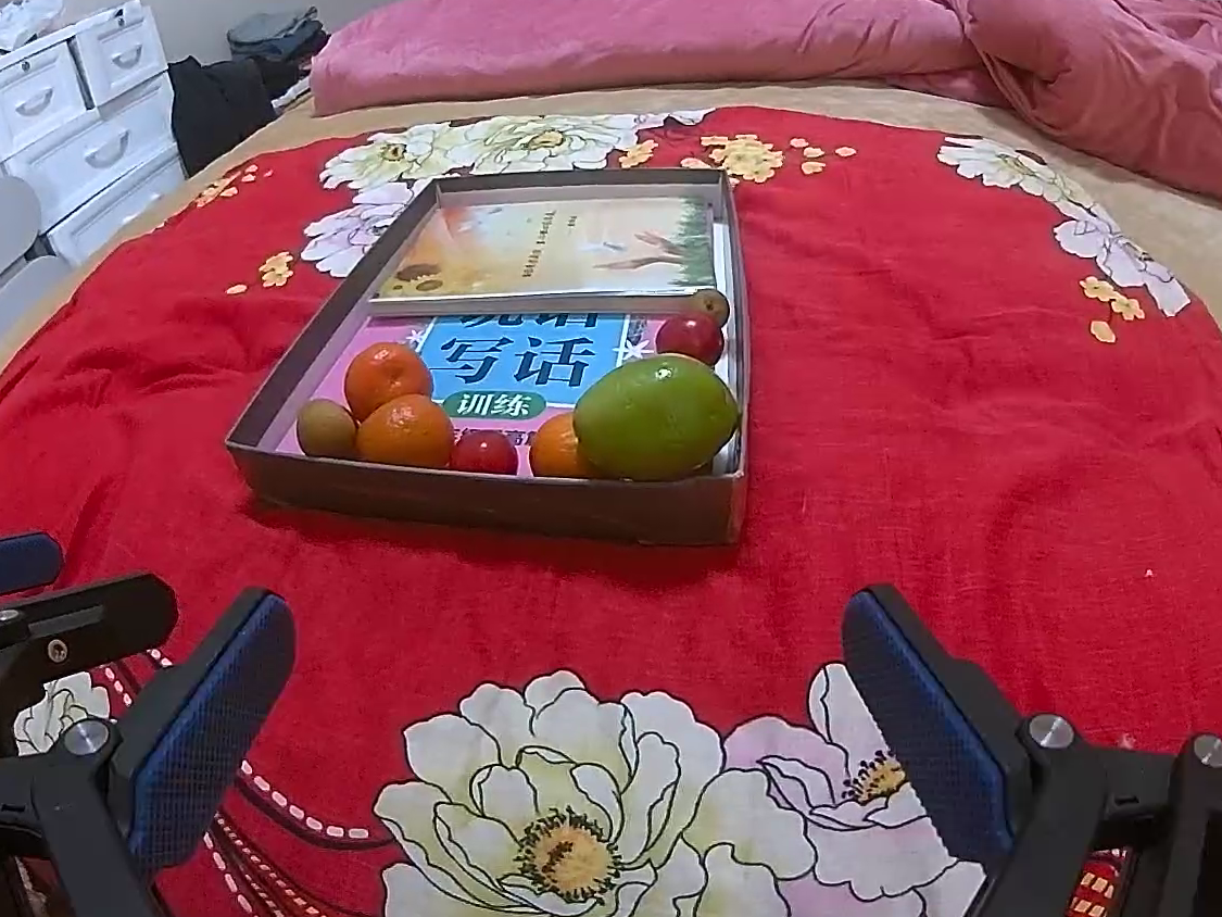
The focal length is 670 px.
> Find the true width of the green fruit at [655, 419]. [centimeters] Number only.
5.4
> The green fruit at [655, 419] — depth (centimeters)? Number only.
22.4
